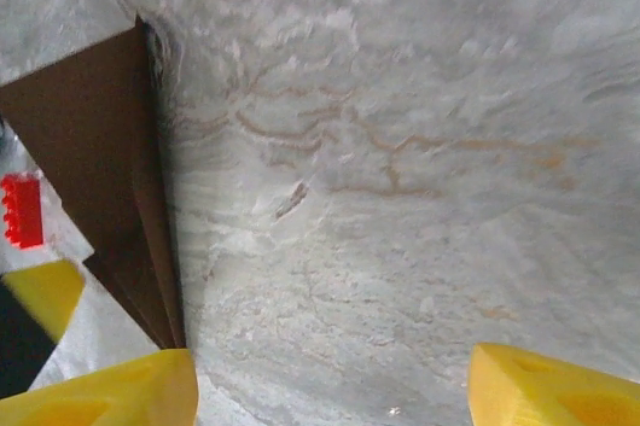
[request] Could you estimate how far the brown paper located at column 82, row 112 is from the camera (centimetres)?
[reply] 25.2 centimetres
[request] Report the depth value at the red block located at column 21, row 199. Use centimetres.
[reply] 41.2 centimetres
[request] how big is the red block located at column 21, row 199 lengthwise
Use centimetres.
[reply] 6.6 centimetres
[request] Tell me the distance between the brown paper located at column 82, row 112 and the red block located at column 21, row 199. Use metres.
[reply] 0.217 metres
